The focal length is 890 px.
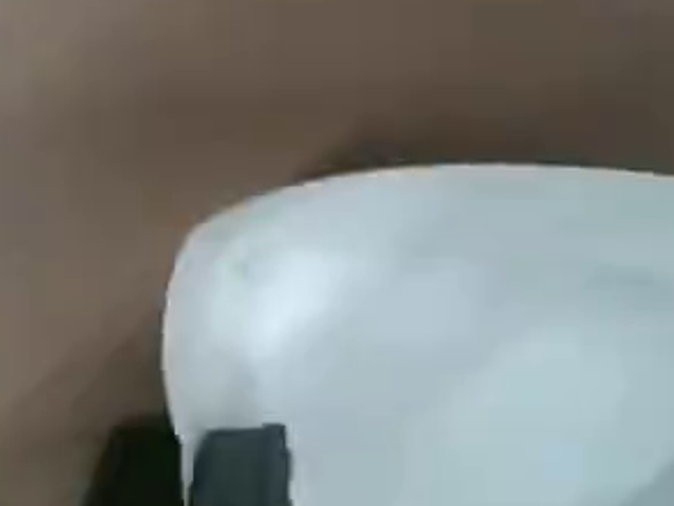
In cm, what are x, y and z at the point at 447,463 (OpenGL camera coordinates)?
(2.3, -4.4, -19.3)

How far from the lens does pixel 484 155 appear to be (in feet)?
0.56

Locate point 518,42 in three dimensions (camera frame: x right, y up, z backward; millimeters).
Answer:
(33, 39, -165)

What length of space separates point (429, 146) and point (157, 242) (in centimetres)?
5.4

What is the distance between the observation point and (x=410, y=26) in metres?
0.16

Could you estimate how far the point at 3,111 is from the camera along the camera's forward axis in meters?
0.15

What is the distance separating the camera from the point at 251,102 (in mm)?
160

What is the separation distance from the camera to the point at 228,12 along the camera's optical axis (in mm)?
154

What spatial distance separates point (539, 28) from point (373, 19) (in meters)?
0.03

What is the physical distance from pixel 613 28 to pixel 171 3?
81 millimetres

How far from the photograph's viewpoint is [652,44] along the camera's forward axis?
16.9 cm

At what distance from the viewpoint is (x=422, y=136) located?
0.17m

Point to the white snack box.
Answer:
[548, 373]

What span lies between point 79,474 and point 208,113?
0.08 m

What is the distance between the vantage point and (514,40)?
6.48 inches
